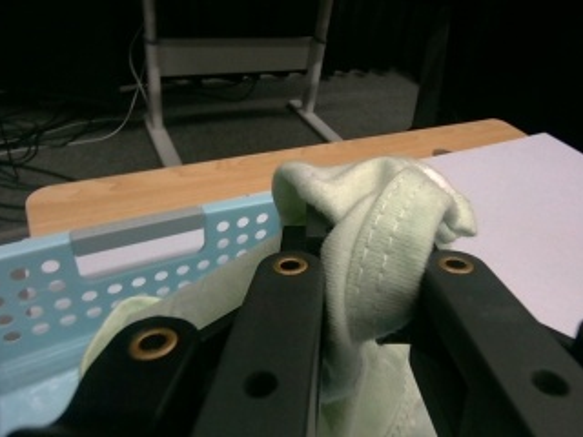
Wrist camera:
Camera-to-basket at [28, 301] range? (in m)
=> 0.25 m
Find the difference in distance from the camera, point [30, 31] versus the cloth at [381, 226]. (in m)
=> 1.47 m
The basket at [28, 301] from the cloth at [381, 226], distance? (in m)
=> 0.25 m
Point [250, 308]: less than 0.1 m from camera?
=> yes
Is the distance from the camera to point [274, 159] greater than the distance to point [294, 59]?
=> no
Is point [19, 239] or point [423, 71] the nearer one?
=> point [19, 239]
